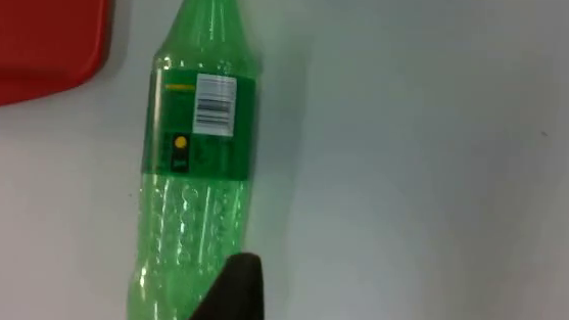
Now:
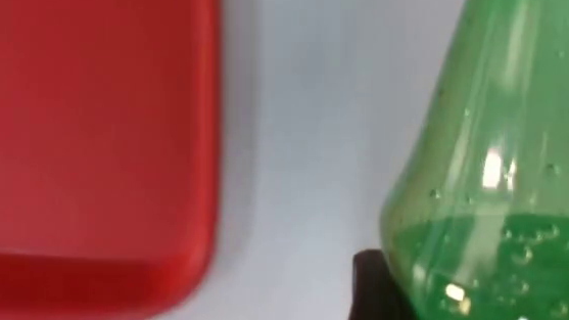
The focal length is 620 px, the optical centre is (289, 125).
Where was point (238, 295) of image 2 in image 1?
[116, 99]
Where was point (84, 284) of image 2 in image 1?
[34, 88]
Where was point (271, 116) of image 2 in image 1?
[137, 4]
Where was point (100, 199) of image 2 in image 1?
[47, 47]
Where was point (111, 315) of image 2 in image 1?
[47, 101]
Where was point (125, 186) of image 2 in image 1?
[60, 40]
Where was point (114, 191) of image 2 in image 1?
[54, 43]
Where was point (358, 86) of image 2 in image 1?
out of view
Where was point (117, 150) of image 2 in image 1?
[57, 21]
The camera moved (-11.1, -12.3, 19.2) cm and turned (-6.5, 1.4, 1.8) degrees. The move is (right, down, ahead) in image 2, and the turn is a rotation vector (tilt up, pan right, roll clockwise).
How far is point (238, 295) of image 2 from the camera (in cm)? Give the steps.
Same point in image 1: (116, 99)
Lens distortion: small
Without the rotation = (116, 99) rotated by (6.5, -1.4, -1.8) degrees = (96, 33)
Parallax in y = 33 - 295 = -262 px
Pixels from centre = 33 - 125 = -92 px
Depth = (focal length * move down - pixels from centre * move ahead) / parallax = (620 * (-12.3) - (-92) * 19.2) / (-262) = (-7626 - (-1766.4)) / (-262) = -5859.6 / (-262) = 22.4 cm
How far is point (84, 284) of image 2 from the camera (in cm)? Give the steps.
Same point in image 1: (34, 88)
Lens distortion: small
Without the rotation = (34, 88) rotated by (6.5, -1.4, -1.8) degrees = (11, 24)
Parallax in y = 24 - 284 = -260 px
Pixels from centre = 24 - 125 = -101 px
Depth = (focal length * move down - pixels from centre * move ahead) / parallax = (620 * (-12.3) - (-101) * 19.2) / (-260) = (-7626 - (-1939.2)) / (-260) = -5686.8 / (-260) = 21.9 cm
